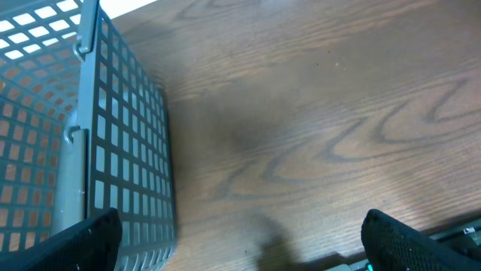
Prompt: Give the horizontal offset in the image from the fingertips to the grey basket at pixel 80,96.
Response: Just about 6.1 in left.

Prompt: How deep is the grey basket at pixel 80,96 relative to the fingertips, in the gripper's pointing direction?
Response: Roughly 6.0 in ahead of the tips.

